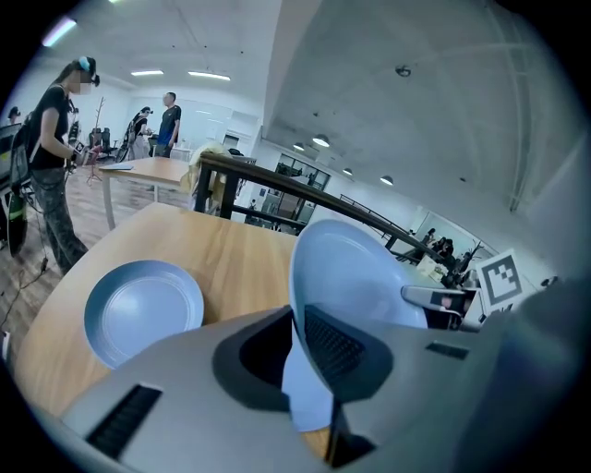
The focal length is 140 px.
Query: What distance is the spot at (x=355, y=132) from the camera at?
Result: Relative to the camera, the spot at (x=355, y=132) sits at a depth of 12.0 ft.
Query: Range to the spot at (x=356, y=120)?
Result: The z-distance from the camera to the spot at (x=356, y=120) is 10.0 ft.
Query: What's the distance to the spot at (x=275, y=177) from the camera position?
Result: The spot at (x=275, y=177) is at a depth of 2.1 ft.
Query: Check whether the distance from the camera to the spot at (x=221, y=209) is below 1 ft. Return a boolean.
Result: false
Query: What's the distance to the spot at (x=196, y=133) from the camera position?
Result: In camera coordinates, the spot at (x=196, y=133) has a depth of 10.0 ft.
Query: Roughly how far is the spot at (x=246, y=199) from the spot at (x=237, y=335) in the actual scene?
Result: The 3D distance between the spot at (x=246, y=199) and the spot at (x=237, y=335) comes to 11.0 ft.
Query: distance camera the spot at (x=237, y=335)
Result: The z-distance from the camera to the spot at (x=237, y=335) is 0.2 ft.
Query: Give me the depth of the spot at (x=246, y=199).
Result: In this image, the depth of the spot at (x=246, y=199) is roughly 10.0 ft.
